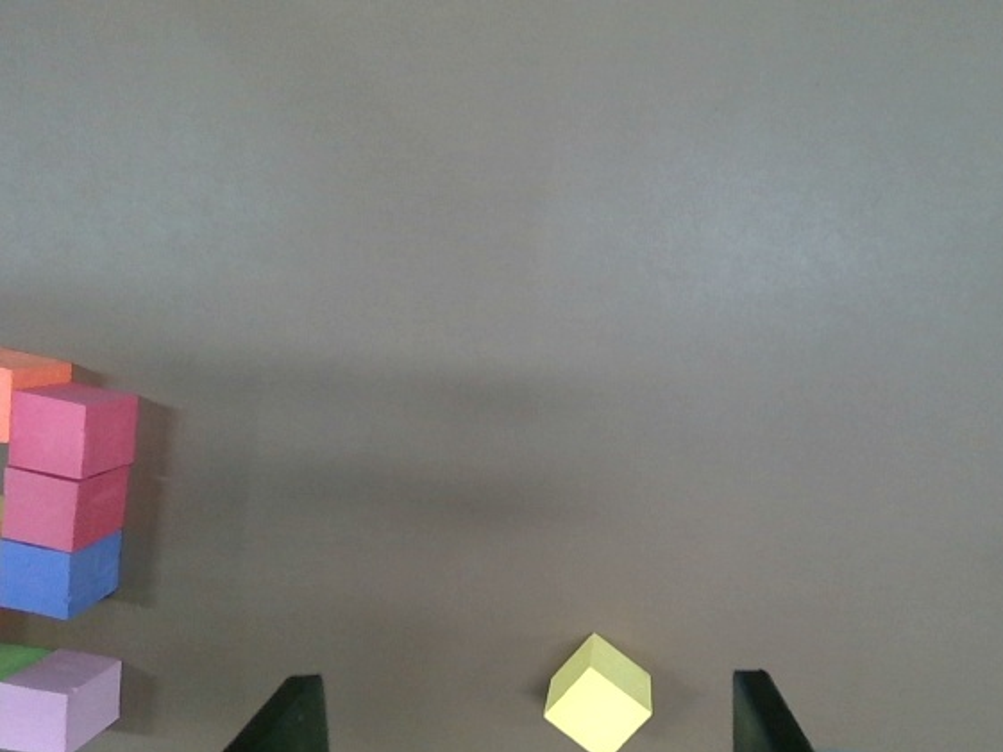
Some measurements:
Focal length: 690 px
An arrow drawn on the photo from the pink block near (74, 429) to the yellow block near (598, 704) points which way horizontally, right or left? -> Right.
Suppose a gust pushed the yellow block near (598, 704) leftward in the camera's view. Would that bring it nearer to the pink cube near (61, 701) side to side? -> Yes.
